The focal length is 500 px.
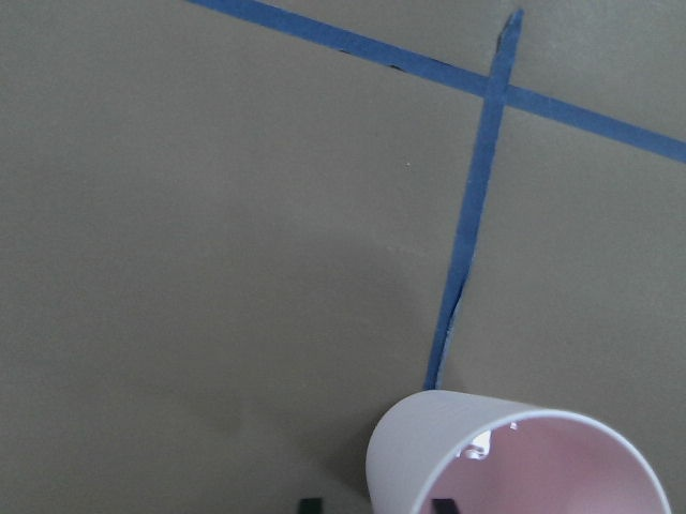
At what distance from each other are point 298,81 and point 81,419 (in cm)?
15.9

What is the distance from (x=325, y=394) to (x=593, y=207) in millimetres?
148

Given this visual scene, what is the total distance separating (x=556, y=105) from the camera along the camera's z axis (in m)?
0.229

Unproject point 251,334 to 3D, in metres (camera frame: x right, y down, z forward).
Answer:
(-0.037, 0.030, 0.200)

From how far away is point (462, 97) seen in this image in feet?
0.728

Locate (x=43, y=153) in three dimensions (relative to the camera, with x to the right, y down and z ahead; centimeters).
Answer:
(-11.6, -4.1, 19.2)

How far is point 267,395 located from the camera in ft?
0.655

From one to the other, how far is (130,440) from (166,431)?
0.045 feet

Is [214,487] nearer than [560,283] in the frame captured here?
Yes

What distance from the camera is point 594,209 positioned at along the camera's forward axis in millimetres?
229

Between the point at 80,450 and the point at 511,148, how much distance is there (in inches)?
8.50

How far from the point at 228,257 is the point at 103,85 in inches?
3.31

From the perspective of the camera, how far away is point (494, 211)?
0.725 ft

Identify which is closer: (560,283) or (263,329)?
(263,329)

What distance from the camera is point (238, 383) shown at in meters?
0.198

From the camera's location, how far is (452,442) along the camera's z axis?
14.8 centimetres

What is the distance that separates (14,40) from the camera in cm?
19.3

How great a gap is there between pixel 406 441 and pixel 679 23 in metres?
0.242

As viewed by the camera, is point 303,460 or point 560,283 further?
point 560,283

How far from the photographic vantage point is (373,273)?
8.27 inches

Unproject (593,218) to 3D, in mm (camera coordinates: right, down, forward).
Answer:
(115, -19, 229)
